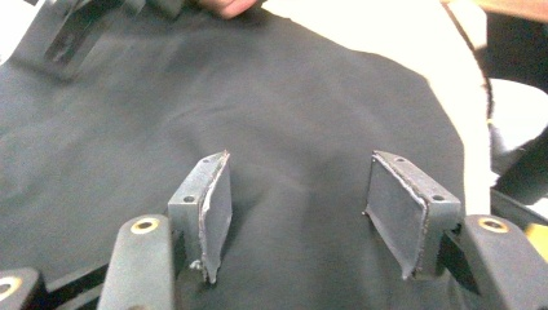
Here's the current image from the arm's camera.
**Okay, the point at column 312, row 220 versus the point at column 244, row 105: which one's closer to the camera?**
the point at column 312, row 220

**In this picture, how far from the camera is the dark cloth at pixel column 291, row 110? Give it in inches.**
About 7.6 in from the camera.

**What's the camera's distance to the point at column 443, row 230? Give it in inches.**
Roughly 2.8 in from the viewpoint.

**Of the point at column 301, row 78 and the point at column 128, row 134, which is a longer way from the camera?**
the point at column 301, row 78

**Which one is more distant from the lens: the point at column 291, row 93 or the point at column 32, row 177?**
The point at column 291, row 93 is the farther one.

